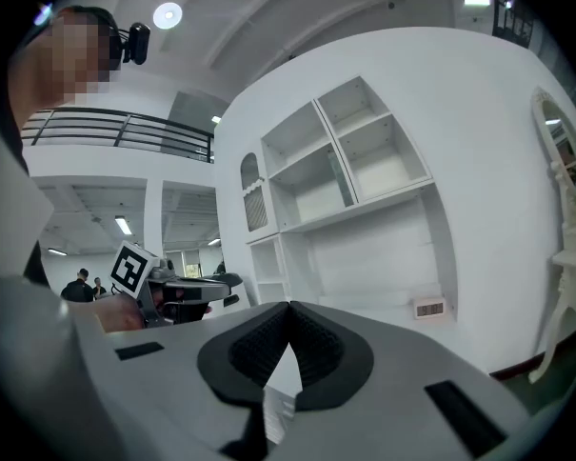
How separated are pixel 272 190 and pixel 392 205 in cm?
65.3

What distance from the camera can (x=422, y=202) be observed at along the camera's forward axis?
542 mm

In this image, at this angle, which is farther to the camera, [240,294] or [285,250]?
[240,294]

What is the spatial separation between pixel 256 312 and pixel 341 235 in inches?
31.91

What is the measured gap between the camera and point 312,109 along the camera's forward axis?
2.214 feet

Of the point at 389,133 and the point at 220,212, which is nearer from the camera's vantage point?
the point at 389,133

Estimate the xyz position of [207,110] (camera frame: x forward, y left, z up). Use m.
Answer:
(2.758, 2.064, 3.040)

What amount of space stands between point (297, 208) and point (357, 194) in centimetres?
48.6

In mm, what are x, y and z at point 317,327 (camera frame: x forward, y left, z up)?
(74, -17, -56)

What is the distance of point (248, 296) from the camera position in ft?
4.74

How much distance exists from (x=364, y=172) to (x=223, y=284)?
0.82 metres

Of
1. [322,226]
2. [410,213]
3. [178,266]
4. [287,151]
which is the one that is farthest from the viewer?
[178,266]

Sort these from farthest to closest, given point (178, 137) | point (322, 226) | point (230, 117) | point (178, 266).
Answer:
point (178, 266) > point (178, 137) > point (230, 117) > point (322, 226)

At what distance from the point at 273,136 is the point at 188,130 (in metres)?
2.59

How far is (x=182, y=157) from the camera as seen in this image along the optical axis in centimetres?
179.4

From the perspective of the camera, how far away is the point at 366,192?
0.71 meters

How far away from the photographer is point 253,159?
88.8cm

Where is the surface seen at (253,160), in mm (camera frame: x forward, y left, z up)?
(889, 228, 464)

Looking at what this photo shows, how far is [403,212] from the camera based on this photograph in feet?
2.01

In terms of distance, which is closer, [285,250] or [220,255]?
[285,250]

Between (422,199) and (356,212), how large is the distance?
0.34 metres

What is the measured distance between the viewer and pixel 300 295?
0.74 meters

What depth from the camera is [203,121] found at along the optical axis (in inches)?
115.97
